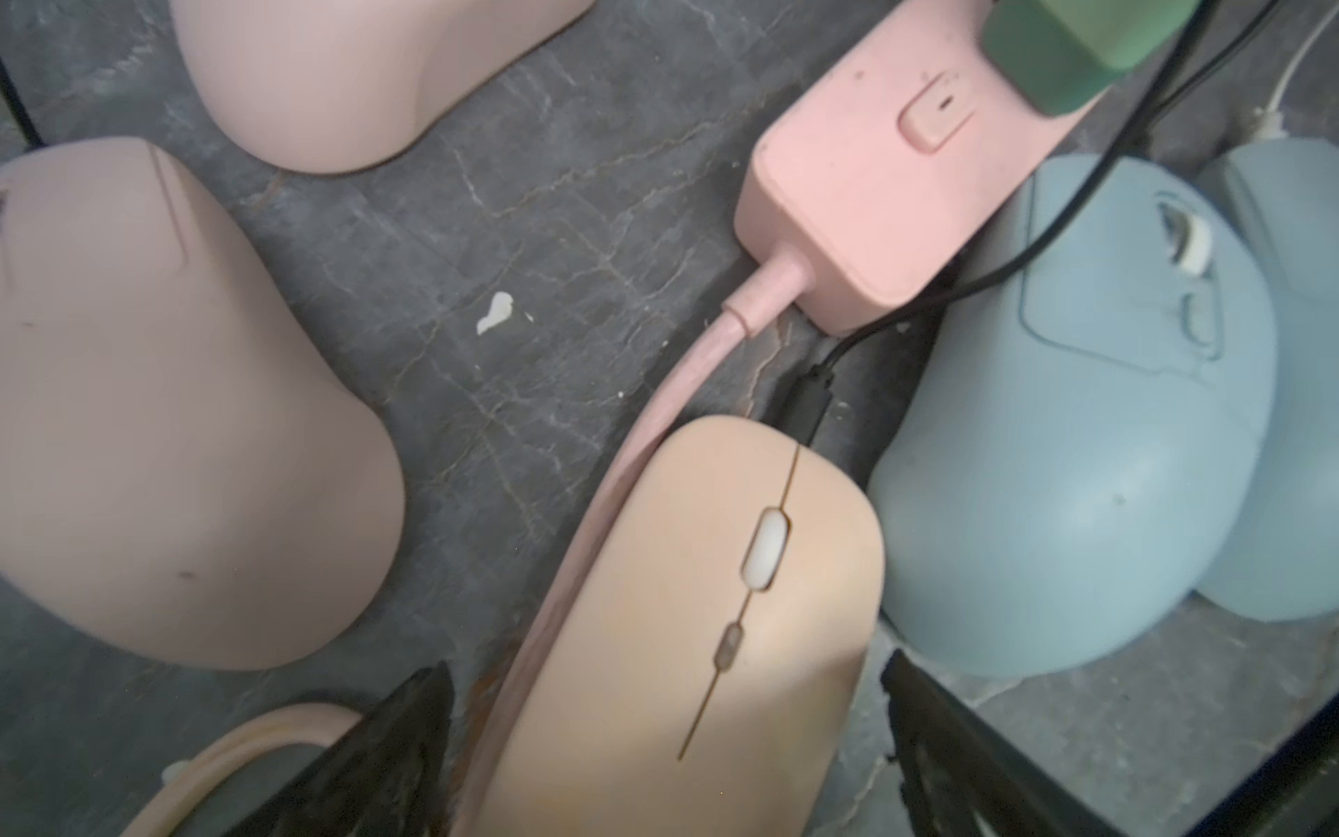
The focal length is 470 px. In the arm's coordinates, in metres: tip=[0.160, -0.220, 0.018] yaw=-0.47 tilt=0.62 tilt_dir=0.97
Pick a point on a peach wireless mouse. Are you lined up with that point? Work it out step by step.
Peach wireless mouse: at (710, 615)
Where the gripper would land, going straight down: (666, 687)
Error right in the picture ≈ 0.008 m
Error up in the picture ≈ 0.014 m
Picture right, in the arm's axes = (cos(yaw), sin(yaw)) = (cos(-0.47), sin(-0.47)) = (0.892, -0.453)
Picture up, in the arm's axes = (-sin(yaw), cos(yaw)) = (0.453, 0.892)
Move = error right · picture right + error up · picture up = 0.008 · (0.892, -0.453) + 0.014 · (0.453, 0.892) = (0.013, 0.009) m
Target = tip + move = (0.160, -0.220) + (0.013, 0.009) = (0.173, -0.211) m
Length of the move = √(0.013² + 0.009²) = 0.016 m
Lined up (within 0.02 m)? 0.016 < 0.02, so yes
